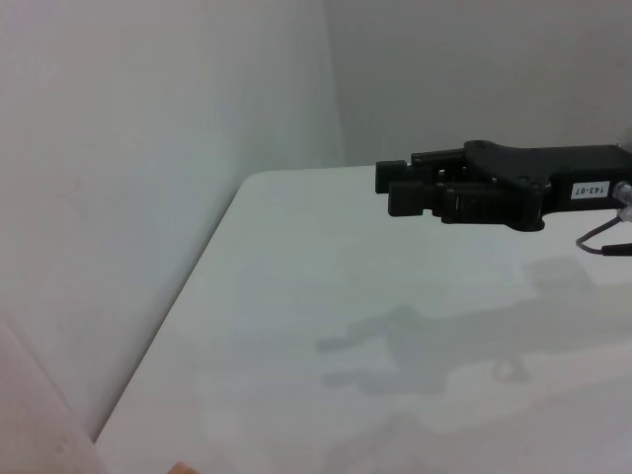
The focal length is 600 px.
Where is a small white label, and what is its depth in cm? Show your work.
Location: (588, 189)
Endpoints: (572, 191), (609, 189)
Apparent size = √((609 - 572)² + (191 - 189)²) = 37 px
Real size ≈ 2.0 cm
Depth = focal length · real size / apparent size = 600 · 2.0 / 37 = 32.4 cm
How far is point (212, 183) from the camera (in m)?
0.61
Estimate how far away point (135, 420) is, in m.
0.42
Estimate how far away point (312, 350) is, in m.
0.45
